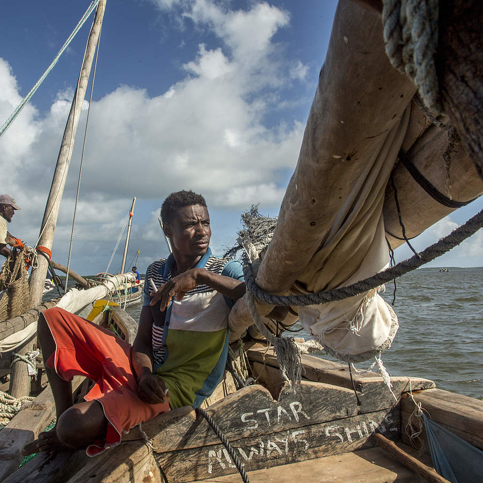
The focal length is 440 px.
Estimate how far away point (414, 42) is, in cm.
83.1
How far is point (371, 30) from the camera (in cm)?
92.6
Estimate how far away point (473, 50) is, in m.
0.805
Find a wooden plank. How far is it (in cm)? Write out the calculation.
Pixel: (254, 414)
Opposite edges: (147, 434), (387, 393)
Apparent size = √((387 − 147)² + (434 − 393)²) = 243 px
Real size ≈ 100.0 cm
Depth = focal length × real size ÷ apparent size = 440 × 100.0 ÷ 243 = 181.1 cm
